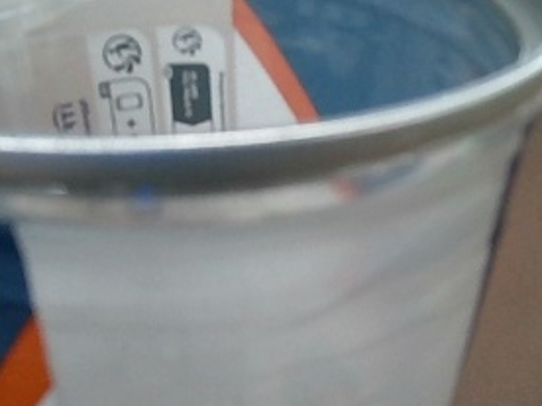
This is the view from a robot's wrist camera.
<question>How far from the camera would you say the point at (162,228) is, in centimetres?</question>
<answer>Estimated at 6.5 centimetres.</answer>
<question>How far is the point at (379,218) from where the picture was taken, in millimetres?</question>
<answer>That's 72 millimetres.</answer>
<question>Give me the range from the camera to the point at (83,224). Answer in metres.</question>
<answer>Close to 0.065 metres.</answer>
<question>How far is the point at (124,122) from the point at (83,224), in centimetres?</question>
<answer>Around 7.5 centimetres, point to point.</answer>
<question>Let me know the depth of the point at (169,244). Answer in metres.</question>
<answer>About 0.066 metres.</answer>
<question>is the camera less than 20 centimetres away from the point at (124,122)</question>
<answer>Yes.</answer>
